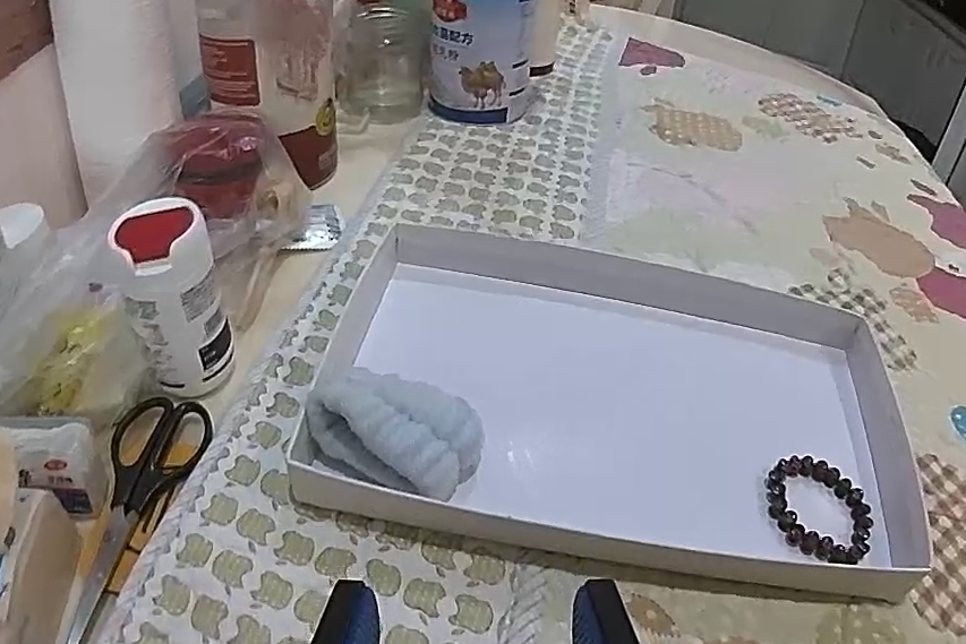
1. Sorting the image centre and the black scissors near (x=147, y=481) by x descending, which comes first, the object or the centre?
the centre
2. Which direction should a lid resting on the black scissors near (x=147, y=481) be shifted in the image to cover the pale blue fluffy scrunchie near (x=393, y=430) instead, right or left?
right
